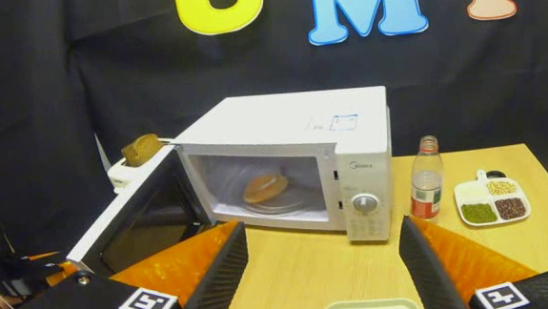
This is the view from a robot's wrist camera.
> Depth of point (476, 62) from the viewer? Answer in a sentence.
The distance from the camera to point (476, 62) is 25.7 inches.
> Any bottle in view? Write 1 for yes and 0 for no.
1
